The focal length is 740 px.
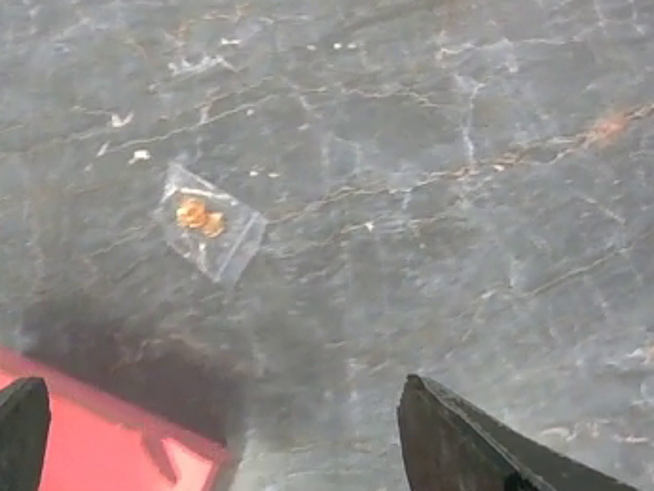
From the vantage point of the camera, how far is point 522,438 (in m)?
0.111

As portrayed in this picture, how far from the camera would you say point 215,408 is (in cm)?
36.7

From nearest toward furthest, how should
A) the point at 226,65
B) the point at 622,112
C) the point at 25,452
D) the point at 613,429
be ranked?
1. the point at 25,452
2. the point at 613,429
3. the point at 622,112
4. the point at 226,65

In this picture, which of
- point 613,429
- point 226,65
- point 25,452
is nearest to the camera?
point 25,452

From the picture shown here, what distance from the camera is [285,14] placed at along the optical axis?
1.304ft

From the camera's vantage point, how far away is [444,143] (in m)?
0.373

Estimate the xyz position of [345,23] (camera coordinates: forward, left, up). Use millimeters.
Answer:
(391, -9, 112)

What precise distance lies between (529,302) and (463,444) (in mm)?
254

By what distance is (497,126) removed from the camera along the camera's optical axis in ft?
1.217

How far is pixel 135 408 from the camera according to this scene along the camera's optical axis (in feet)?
1.217

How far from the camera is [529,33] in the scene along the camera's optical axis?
0.377 metres

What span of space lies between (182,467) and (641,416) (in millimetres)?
214

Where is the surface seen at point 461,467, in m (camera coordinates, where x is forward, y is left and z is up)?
(0.113, -0.020, -0.033)

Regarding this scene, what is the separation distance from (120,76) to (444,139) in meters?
0.178

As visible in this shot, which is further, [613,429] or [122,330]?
[122,330]

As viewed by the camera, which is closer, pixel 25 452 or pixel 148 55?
pixel 25 452

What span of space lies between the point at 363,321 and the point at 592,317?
0.103 metres

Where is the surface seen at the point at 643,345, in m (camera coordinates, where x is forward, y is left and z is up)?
(0.344, -0.139, -0.045)

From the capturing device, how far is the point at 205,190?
1.269 feet

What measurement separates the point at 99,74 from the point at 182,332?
0.153 m

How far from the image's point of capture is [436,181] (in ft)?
1.216
